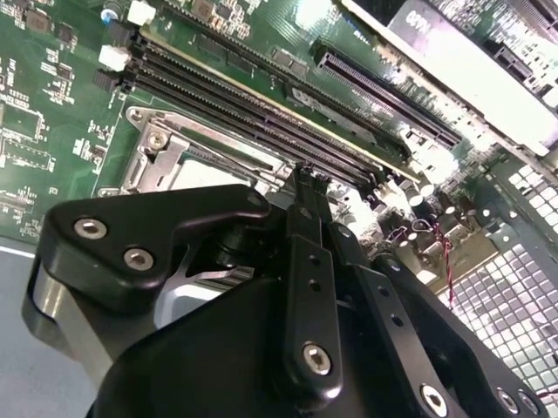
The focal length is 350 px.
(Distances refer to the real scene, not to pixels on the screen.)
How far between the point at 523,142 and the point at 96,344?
4.95 inches

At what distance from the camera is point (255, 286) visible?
0.085 m

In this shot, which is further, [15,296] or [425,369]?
[15,296]

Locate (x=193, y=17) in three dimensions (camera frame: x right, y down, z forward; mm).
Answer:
(-33, -75, 136)

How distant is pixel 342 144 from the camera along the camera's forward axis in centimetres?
18.3

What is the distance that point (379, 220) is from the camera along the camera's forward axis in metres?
0.229

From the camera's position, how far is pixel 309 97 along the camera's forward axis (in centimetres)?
15.4

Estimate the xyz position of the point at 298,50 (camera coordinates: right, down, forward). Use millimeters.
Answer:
(9, -67, 149)

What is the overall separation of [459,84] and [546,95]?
0.396ft

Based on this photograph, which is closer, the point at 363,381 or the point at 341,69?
the point at 363,381

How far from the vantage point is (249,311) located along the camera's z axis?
78 mm

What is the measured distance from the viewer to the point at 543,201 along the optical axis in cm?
17.4

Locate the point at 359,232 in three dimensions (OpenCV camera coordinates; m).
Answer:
(0.056, 0.017, 0.235)

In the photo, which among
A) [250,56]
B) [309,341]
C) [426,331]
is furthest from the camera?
[250,56]

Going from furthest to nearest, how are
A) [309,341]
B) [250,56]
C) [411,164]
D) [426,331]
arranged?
[411,164] → [250,56] → [426,331] → [309,341]

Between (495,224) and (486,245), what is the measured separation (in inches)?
0.59

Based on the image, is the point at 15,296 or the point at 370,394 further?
the point at 15,296

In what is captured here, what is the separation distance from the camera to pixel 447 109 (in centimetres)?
17.6

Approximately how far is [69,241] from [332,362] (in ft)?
0.183

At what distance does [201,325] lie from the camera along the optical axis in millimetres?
69

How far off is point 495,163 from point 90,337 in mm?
222

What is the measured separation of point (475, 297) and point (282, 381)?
0.192 meters

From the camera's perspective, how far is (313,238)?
0.359 ft
